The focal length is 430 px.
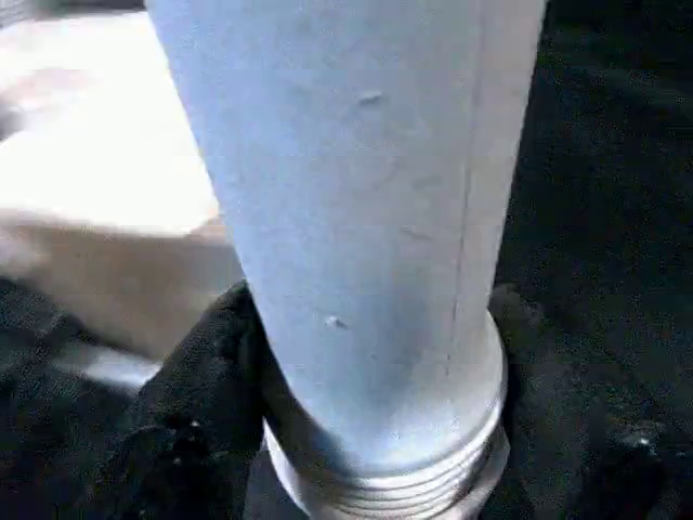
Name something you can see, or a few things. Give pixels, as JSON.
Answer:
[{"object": "white tapered leg", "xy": [369, 206]}]

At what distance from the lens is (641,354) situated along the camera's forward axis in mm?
168
